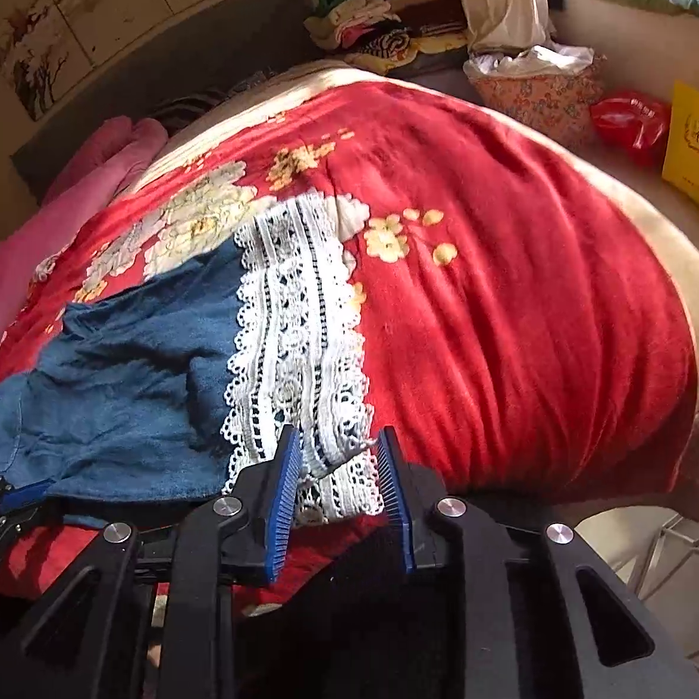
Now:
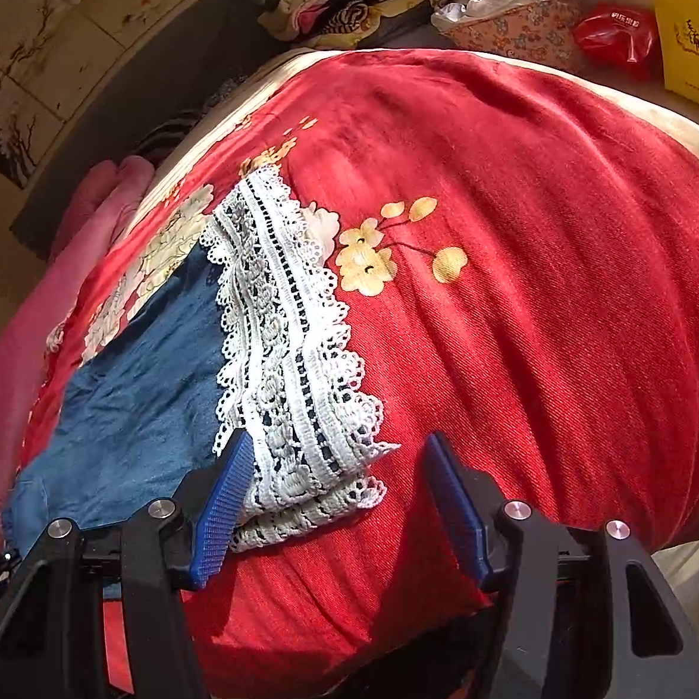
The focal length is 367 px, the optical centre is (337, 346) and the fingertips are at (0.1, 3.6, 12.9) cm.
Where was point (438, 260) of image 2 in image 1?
[438, 250]
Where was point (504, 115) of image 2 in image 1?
[503, 168]
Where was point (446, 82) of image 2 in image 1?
[466, 133]
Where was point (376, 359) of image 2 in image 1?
[386, 299]
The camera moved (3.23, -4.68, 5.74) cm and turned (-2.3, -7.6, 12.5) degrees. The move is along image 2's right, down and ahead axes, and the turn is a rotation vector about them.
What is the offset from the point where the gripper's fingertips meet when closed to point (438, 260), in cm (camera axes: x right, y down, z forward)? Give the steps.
Same point in image 1: (438, 250)
Lens distortion: too large to triangulate
Estimated depth: about 14.4 cm
Right of the camera: about 4.2 cm
Down from the camera: about -3.5 cm
From the fingertips = (right, down, depth) - fingertips = (4.2, -3.5, 14.4) - (0.1, 3.6, 12.9) = (4.1, -7.1, 1.5) cm
Is that point where the fingertips would close? no
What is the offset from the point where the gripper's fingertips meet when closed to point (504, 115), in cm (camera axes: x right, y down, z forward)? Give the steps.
Same point in image 1: (503, 168)
Lens distortion: noticeable, but triangulation still works here
Without the rotation = (503, 168) rotated by (2.3, 7.6, -12.5) degrees = (521, 96)
Shift in y = 96 - 115 = -19 px
Pixels from centre = 96 - 346 = -250 px
Depth = (focal length * move down - pixels from centre * move ahead) / shift = (367 * (-4.68) - (-250) * 5.74) / (-19) = (-1717.56 - (-1435)) / (-19) = -282.56 / (-19) = 14.9 cm
Right of the camera: about 8.8 cm
Down from the camera: about -12.2 cm
From the fingertips = (right, down, depth) - fingertips = (8.8, -12.2, 14.9) - (0.1, 3.6, 12.9) = (8.7, -15.8, 2.0) cm
Is that point where the fingertips would close? no
